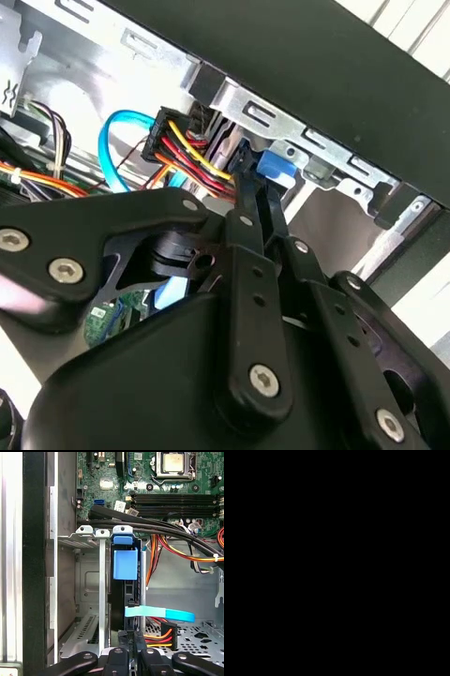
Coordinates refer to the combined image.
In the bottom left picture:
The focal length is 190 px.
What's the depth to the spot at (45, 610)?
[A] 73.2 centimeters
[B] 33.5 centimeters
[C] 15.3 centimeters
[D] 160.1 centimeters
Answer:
[C]
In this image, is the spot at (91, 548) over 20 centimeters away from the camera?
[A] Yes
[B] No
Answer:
[A]
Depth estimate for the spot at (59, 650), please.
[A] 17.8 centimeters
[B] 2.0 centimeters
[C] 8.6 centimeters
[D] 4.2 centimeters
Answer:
[A]
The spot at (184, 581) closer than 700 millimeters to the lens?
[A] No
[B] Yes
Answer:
[B]
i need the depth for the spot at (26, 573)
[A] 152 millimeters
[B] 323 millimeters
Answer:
[A]
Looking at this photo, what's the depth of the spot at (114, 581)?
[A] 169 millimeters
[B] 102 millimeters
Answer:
[A]
